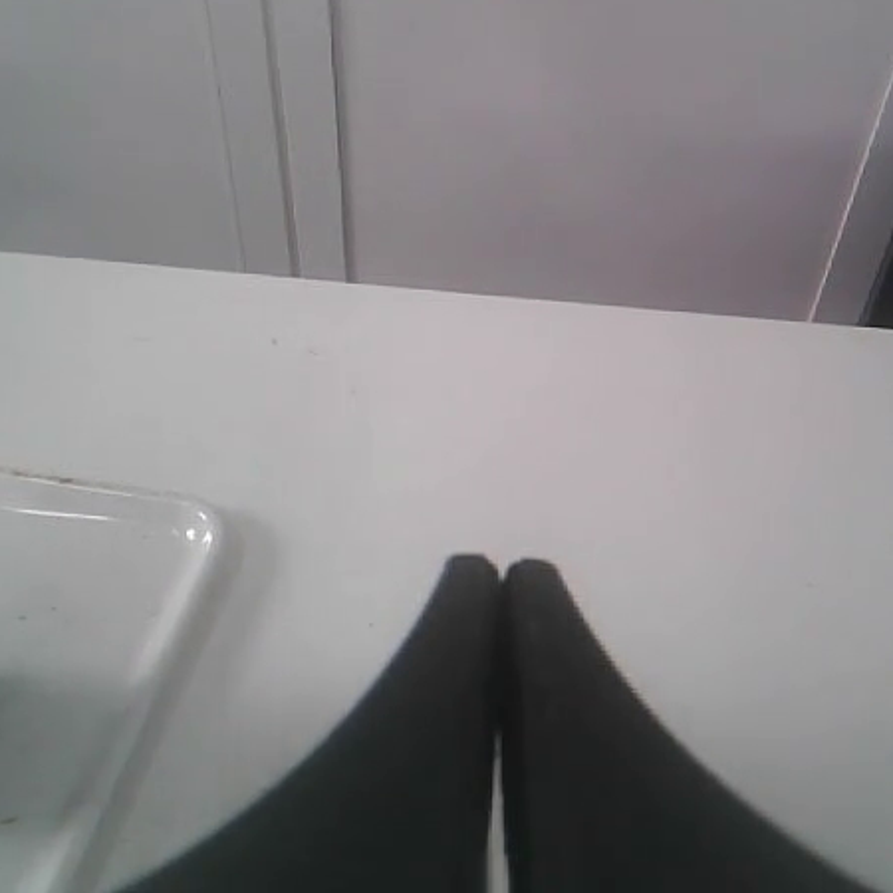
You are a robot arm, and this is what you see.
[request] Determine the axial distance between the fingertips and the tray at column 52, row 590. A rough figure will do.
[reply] roughly 11 in
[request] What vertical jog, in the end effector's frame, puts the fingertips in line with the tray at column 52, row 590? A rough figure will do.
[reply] 7 in down
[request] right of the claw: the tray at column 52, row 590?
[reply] no
